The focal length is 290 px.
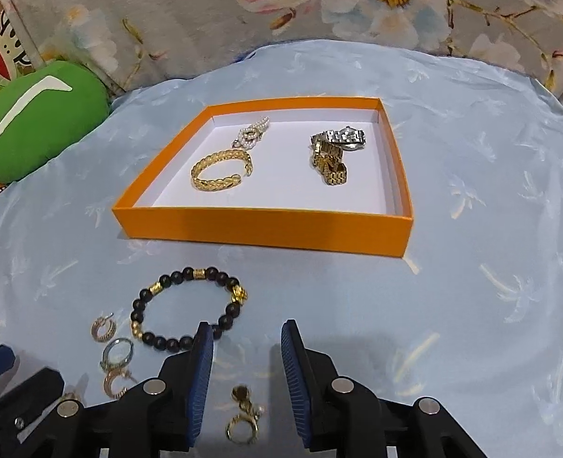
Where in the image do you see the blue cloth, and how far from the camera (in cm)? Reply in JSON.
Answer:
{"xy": [479, 319], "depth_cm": 13.1}

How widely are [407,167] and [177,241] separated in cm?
20.4

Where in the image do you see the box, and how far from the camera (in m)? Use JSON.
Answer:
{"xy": [264, 230], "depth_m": 0.178}

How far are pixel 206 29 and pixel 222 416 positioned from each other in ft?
1.90

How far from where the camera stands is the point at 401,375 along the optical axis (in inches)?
4.64

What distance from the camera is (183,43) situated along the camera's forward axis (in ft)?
1.52

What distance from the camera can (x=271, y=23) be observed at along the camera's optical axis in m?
0.43

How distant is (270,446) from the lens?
0.329ft

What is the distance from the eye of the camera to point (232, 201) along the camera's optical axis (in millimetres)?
231

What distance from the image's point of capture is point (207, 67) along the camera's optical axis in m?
0.51

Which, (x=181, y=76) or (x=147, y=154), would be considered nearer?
(x=147, y=154)

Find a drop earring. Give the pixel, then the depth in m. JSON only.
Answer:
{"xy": [242, 419], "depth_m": 0.110}

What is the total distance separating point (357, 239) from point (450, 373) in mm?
91

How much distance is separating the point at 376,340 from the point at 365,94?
1.091ft

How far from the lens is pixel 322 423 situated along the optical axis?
0.06 m

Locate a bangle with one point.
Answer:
(220, 170)

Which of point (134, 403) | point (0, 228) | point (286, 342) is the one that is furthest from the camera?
point (0, 228)

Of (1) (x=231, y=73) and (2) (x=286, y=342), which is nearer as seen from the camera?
(2) (x=286, y=342)

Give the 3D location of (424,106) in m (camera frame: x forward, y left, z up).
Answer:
(0.325, -0.190, 0.163)

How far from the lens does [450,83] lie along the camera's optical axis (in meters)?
0.34

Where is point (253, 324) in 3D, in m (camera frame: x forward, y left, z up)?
(0.149, 0.014, -0.051)

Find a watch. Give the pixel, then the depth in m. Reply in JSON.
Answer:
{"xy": [333, 151], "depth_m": 0.248}
